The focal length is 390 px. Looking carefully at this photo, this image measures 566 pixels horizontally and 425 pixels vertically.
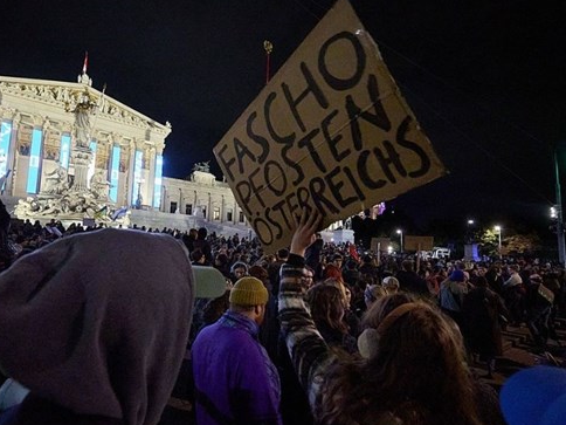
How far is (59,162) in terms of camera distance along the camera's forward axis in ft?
125

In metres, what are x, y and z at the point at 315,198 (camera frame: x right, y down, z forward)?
(0.20, -0.09, 2.54)

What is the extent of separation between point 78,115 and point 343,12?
38196mm

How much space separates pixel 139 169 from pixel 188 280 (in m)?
48.8

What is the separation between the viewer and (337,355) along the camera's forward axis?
69.8 inches

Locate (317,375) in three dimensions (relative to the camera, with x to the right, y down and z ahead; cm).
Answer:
(14, 68, 165)

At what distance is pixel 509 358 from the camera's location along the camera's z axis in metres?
8.69

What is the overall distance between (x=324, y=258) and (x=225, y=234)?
2434 centimetres

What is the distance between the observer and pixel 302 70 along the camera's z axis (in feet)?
8.10

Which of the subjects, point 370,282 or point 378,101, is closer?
point 378,101

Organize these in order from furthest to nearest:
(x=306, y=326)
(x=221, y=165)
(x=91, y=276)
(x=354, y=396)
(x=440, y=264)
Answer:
(x=440, y=264) > (x=221, y=165) > (x=306, y=326) > (x=354, y=396) > (x=91, y=276)

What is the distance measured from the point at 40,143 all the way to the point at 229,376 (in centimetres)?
4307

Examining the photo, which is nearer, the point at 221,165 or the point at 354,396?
the point at 354,396

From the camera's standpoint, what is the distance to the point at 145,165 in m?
47.2

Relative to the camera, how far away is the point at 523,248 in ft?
187

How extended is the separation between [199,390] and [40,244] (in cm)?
887

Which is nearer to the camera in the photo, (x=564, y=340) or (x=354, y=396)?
(x=354, y=396)

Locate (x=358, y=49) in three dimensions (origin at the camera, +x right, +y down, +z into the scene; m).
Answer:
(0.41, -0.90, 2.18)

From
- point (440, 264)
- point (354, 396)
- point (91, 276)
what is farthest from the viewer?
point (440, 264)

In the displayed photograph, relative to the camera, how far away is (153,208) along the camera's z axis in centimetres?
4326

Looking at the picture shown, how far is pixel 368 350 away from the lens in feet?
5.72

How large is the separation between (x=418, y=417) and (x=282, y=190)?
169 centimetres

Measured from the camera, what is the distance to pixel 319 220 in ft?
8.14
